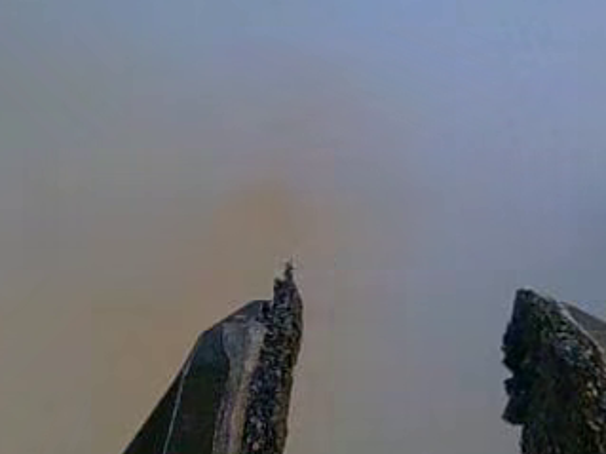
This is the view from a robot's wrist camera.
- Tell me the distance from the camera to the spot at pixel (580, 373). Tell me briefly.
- Estimated at 8.7 cm.
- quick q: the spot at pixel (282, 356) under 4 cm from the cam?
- No
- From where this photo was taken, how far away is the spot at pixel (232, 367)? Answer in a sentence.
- That's 8.7 cm.
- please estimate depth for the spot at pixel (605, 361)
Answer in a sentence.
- It's about 8.8 cm away.
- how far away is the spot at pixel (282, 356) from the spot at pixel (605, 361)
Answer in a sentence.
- I get 3.8 cm.
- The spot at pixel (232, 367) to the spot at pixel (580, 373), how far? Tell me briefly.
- 4.0 cm or so.
